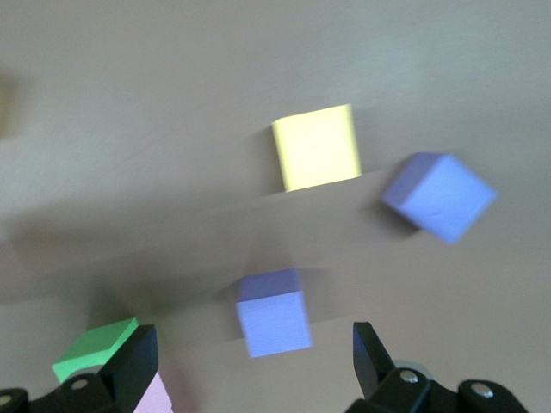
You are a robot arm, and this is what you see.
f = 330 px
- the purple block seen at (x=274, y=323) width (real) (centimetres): 6
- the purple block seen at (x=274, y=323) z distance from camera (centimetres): 32
